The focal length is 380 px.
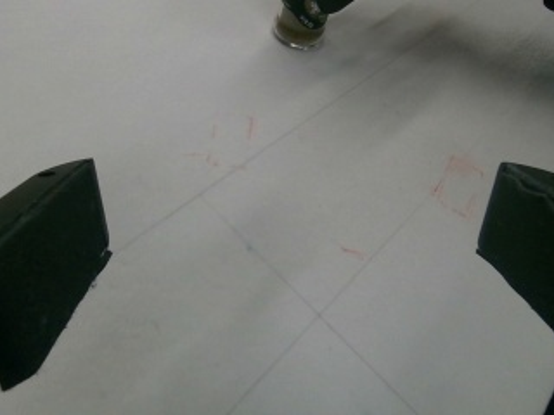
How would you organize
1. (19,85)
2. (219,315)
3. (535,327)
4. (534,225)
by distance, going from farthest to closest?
(19,85)
(535,327)
(219,315)
(534,225)

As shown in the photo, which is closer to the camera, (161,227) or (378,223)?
(161,227)

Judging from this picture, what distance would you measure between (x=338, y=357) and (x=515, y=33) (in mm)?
351

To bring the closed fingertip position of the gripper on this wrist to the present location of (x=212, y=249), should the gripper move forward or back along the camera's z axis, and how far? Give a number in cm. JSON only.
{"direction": "forward", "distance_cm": 8.8}

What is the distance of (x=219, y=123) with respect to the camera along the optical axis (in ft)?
0.79

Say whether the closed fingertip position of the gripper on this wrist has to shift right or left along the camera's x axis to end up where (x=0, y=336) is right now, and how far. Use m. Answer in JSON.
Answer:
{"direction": "left", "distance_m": 0.046}

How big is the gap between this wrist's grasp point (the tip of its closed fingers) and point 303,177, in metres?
0.12

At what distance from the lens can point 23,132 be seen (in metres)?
0.21

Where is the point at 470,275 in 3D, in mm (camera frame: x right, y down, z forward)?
(110, 39, 216)

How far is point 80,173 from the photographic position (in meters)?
0.08

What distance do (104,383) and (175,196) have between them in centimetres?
9.7

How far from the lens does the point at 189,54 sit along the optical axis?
0.879ft

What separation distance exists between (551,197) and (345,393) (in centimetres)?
13.5

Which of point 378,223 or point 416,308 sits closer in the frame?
point 416,308

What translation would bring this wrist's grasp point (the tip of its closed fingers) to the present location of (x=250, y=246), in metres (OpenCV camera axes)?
(-0.017, 0.025, 0.093)

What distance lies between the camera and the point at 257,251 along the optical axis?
20.0cm

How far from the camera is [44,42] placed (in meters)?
0.25

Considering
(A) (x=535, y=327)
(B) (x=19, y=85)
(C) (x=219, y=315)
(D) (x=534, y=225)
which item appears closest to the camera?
(D) (x=534, y=225)

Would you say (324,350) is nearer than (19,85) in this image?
Yes

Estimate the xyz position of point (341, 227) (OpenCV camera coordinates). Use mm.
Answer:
(37, 11, 217)

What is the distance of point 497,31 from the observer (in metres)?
0.35

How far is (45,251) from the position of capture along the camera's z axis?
66mm

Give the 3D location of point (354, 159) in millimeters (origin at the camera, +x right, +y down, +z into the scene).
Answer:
(50, -31, 244)

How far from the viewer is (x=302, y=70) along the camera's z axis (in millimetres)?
279

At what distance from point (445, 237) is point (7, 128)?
0.864 ft

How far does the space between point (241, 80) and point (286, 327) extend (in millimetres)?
171

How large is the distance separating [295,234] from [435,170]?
0.366 feet
